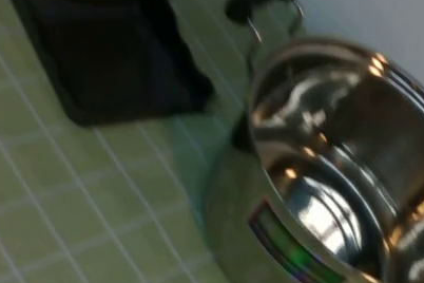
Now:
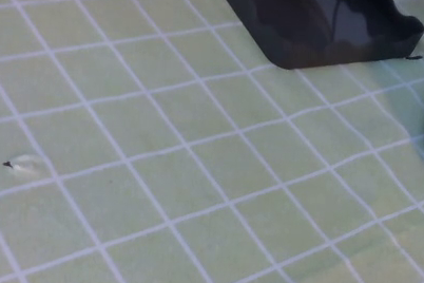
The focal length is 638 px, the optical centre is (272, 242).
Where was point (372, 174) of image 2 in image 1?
[149, 239]
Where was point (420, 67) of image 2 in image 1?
[210, 122]
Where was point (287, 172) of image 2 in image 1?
[71, 240]
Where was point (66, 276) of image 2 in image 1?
out of view
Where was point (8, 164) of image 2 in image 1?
out of view
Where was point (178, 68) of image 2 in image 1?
out of view
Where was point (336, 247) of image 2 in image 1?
out of view
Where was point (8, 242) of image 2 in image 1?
out of view
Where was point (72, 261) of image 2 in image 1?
out of view
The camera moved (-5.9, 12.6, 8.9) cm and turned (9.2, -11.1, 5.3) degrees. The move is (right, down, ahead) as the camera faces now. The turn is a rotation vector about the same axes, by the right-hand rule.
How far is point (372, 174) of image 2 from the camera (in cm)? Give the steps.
In image 1: (149, 239)
Lens distortion: small
With the camera's turn undone = (149, 239) rotated by (-9.2, 11.1, -5.3) degrees = (278, 347)
Shift in y = 347 - 174 = 173 px
Pixels from centre = 347 - 242 = 105 px
Depth = (focal length * move down - pixels from centre * move ahead) / shift = (638 * 12.6 - 105 * 8.9) / 173 = (8038.8 - 934.5) / 173 = 7104.3 / 173 = 41.1 cm
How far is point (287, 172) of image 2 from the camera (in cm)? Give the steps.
In image 1: (71, 240)
Lens distortion: small
With the camera's turn undone = (71, 240) rotated by (-9.2, 11.1, -5.3) degrees = (204, 354)
Shift in y = 354 - 172 = 182 px
Pixels from centre = 354 - 242 = 112 px
Depth = (focal length * move down - pixels from centre * move ahead) / shift = (638 * 12.6 - 112 * 8.9) / 182 = (8038.8 - 996.8) / 182 = 7042 / 182 = 38.7 cm
